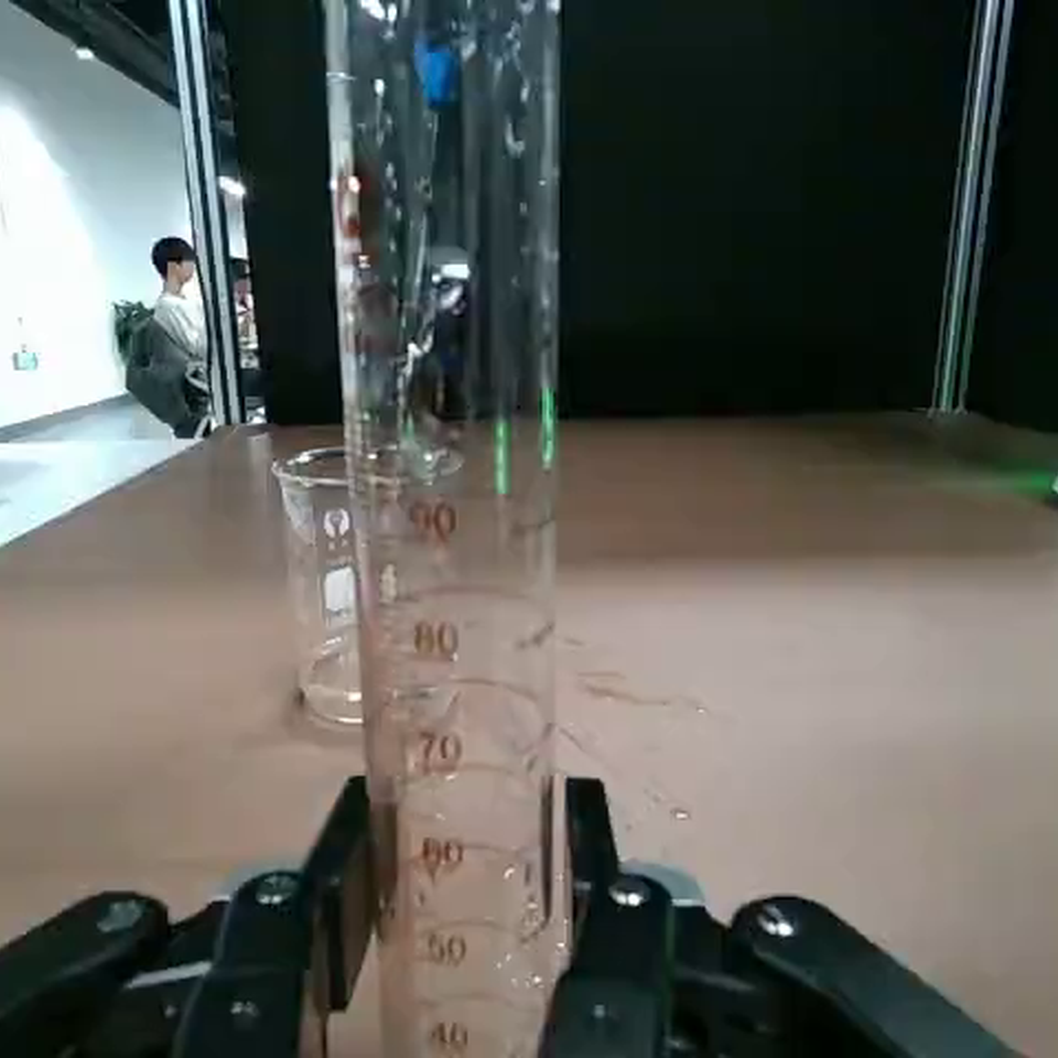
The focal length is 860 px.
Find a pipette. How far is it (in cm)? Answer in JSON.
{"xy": [444, 131], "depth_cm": 8.9}
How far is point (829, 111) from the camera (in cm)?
126.1
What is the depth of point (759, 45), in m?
1.230
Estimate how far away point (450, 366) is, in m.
0.096
